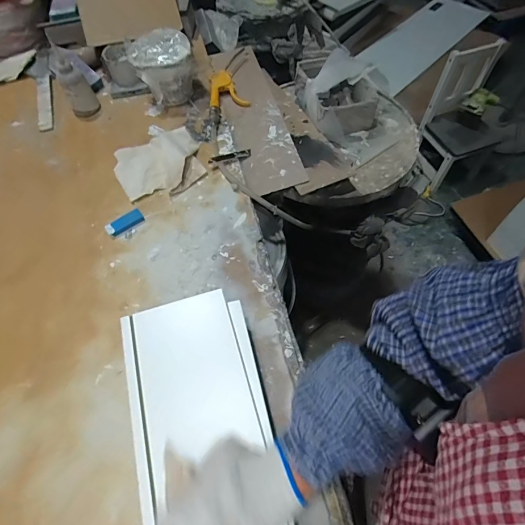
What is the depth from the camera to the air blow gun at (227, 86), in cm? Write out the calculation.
Edges: (214, 72), (214, 140)
Actual size parallel to the image plane ≈ 15.3 cm
Size in pixels = 140 − 72 = 68 px
Focal length ≈ 360 px
Distance = focal length × actual size ÷ size in pixels = 360 × 15.3 ÷ 68 = 81.0 cm
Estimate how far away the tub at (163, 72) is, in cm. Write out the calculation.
Edges: (166, 28), (166, 106)
Actual size parallel to the image plane ≈ 17.8 cm
Size in pixels = 106 − 28 = 78 px
Distance = focal length × actual size ÷ size in pixels = 360 × 17.8 ÷ 78 = 82.2 cm
